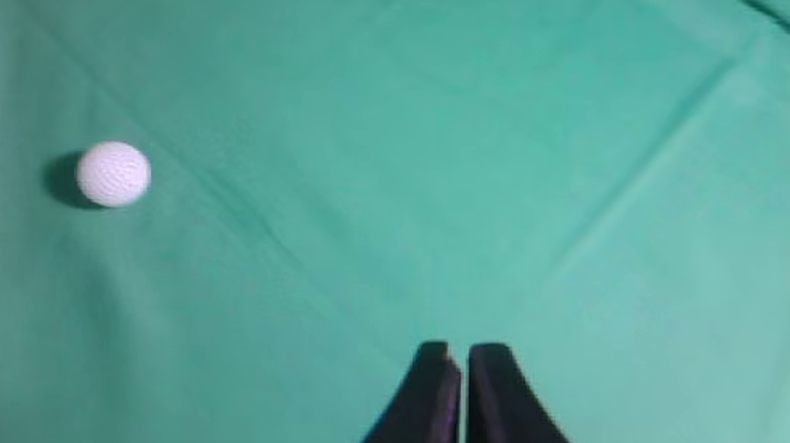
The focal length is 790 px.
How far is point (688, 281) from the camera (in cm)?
50.9
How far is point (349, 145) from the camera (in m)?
0.547
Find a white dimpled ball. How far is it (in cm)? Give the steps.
Pixel: (113, 175)
Edge pixels: (114, 142), (114, 206)
Apparent span = 206 − 142 = 64 px
True span ≈ 4.0 cm
Depth = focal length × true span / apparent span = 790 × 4.0 / 64 = 49.4 cm
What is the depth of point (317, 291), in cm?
50.2
